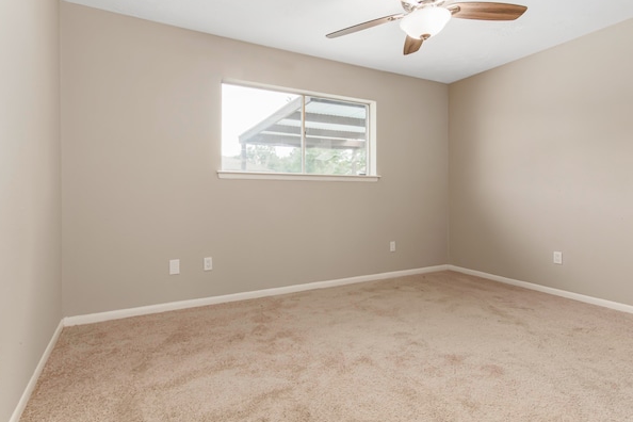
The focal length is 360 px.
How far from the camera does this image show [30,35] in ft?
5.93

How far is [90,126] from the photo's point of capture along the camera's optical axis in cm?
270

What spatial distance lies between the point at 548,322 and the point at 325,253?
1971 mm

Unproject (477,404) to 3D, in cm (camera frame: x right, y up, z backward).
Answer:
(74, -88, -167)

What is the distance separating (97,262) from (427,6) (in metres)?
2.87

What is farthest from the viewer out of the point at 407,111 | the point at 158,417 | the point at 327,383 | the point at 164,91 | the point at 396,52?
the point at 407,111

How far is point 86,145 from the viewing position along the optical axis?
8.84 ft

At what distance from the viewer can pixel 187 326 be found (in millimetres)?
2609

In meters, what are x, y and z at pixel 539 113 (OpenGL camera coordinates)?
(2.21, 0.97, -3.64)

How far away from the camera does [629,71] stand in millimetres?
2993

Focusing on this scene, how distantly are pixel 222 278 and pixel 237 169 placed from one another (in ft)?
3.29

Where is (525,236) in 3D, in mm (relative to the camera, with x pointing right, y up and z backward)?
(2161, -259, -3788)

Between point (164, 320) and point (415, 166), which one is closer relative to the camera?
point (164, 320)

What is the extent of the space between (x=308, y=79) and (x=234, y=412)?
3039 mm

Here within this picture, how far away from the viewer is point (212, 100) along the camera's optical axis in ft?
10.4

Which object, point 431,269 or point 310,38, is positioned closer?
point 310,38

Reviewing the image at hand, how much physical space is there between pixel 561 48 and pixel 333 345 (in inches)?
135

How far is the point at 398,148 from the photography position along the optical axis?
4.25 m

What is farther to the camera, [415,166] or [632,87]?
[415,166]

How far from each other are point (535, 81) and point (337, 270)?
108 inches

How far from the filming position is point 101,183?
275cm

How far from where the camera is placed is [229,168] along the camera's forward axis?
335 cm

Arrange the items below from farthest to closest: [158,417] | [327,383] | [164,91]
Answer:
1. [164,91]
2. [327,383]
3. [158,417]
